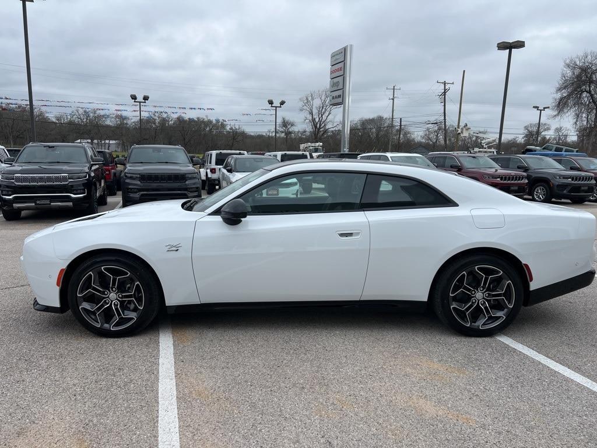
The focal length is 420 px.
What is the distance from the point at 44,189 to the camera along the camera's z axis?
30.5 feet

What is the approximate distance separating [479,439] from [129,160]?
1098 cm

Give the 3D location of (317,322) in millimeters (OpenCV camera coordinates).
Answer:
(179, 932, 3973)

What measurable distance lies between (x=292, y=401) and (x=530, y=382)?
1.69 metres

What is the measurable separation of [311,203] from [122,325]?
1910 millimetres

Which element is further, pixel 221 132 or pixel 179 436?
pixel 221 132

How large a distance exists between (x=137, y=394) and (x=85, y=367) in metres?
0.60

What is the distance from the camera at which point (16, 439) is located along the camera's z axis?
2305 millimetres

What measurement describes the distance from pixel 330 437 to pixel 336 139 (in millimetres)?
66726

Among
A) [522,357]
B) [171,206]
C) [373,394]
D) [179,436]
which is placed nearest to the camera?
[179,436]

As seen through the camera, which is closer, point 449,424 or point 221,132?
point 449,424

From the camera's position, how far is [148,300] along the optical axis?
351 centimetres

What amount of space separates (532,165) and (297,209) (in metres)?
15.4

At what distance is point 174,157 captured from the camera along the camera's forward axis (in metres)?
11.6

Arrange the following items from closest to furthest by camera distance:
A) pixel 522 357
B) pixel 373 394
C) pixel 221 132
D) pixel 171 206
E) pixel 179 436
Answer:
pixel 179 436, pixel 373 394, pixel 522 357, pixel 171 206, pixel 221 132

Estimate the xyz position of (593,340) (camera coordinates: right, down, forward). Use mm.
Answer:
(2608, 1027, 3721)

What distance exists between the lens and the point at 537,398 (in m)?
2.77

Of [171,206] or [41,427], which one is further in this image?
[171,206]

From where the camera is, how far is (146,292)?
3.50 meters

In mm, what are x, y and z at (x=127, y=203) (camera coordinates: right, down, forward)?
(-4144, -487, 10203)

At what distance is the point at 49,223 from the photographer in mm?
9500

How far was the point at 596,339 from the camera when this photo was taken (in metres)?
3.74

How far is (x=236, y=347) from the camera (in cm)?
344
